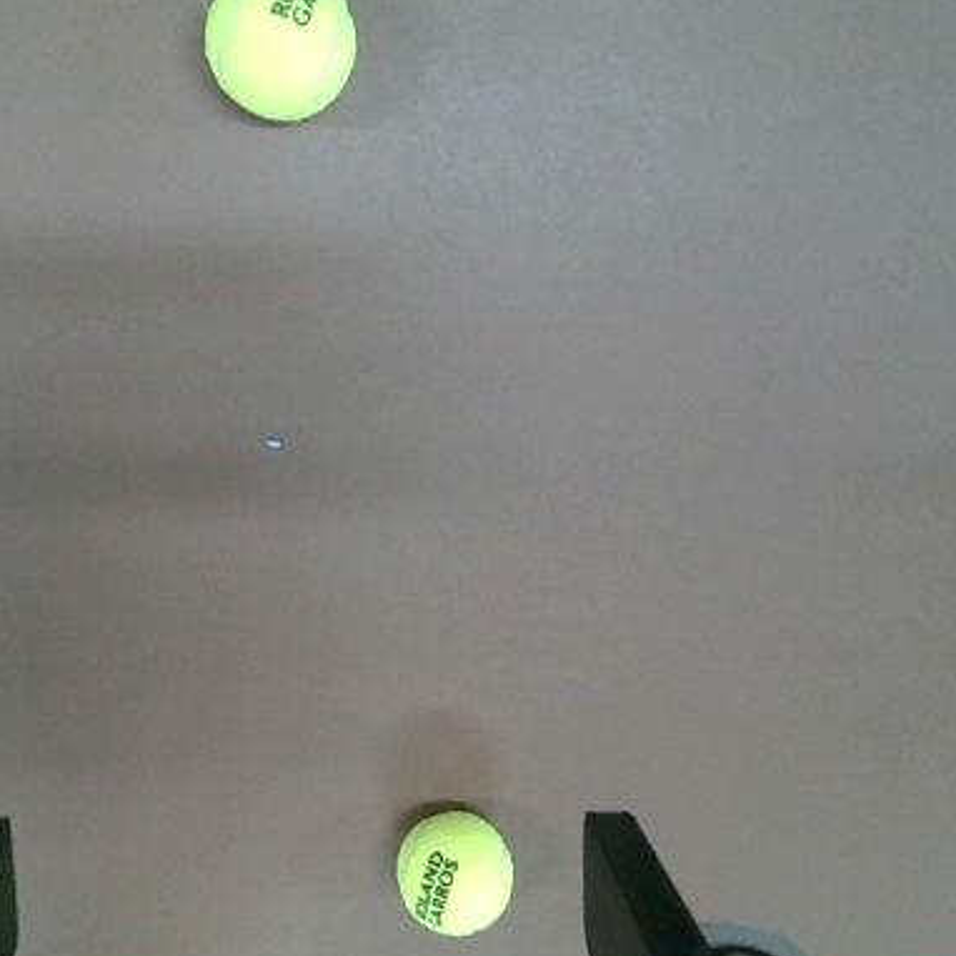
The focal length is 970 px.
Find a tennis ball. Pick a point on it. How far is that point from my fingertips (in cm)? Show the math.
Where the fingertips would meet: at (299, 829), depth ~ 16.4 cm
Tennis ball: at (276, 41), depth ~ 42.0 cm
Ahead = object depth - fingertip depth = 42.0 - 16.4 = 25.6 cm
Right of the fingertips ~ -2.7 cm
Down from the fingertips ~ -24.9 cm
Distance = sqrt(ahead**2 + right**2 + down**2) = sqrt(25.6**2 + (-2.7)**2 + (-24.9)**2) = 35.8 cm
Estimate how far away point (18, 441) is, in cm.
52.1
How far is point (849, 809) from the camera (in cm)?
61.0
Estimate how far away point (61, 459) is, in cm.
52.5
